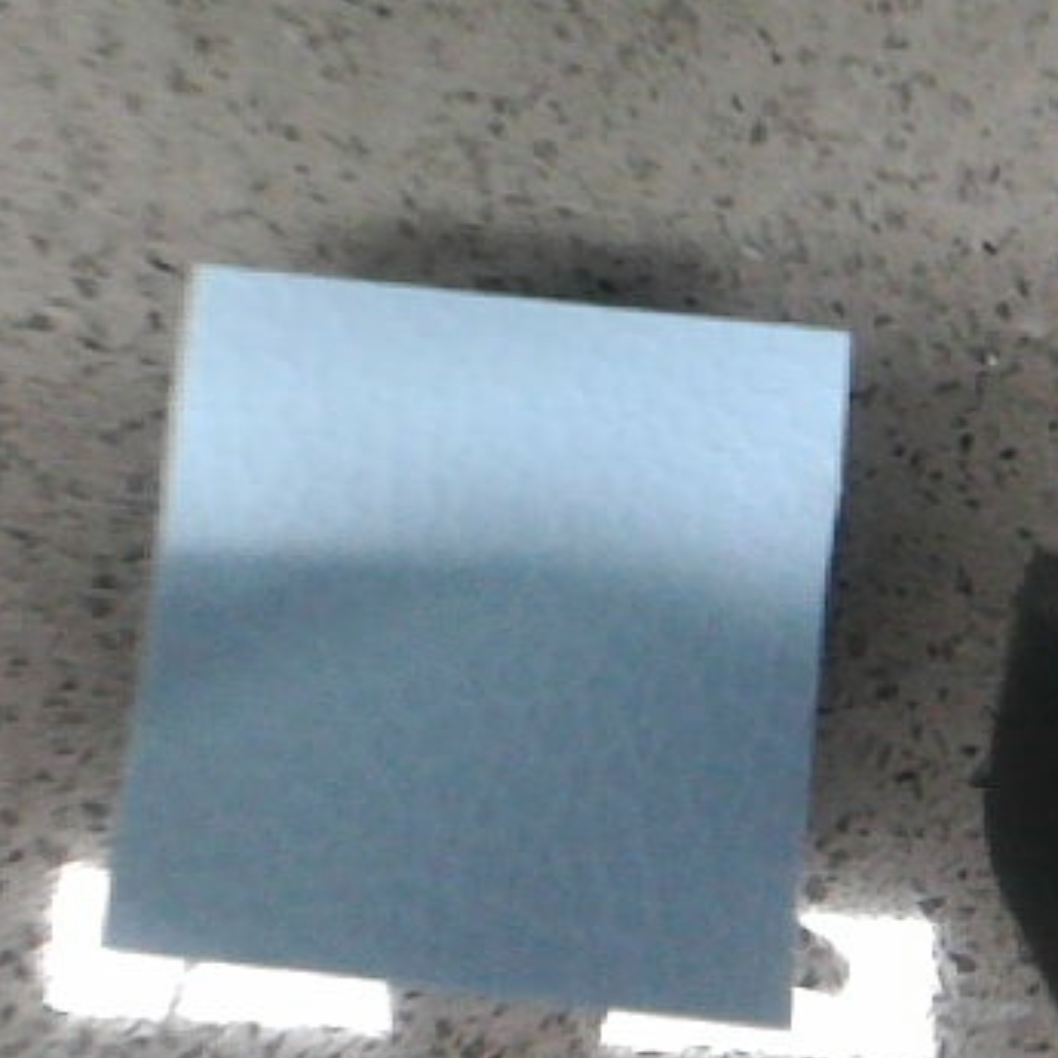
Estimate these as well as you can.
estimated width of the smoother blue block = 5.9 cm
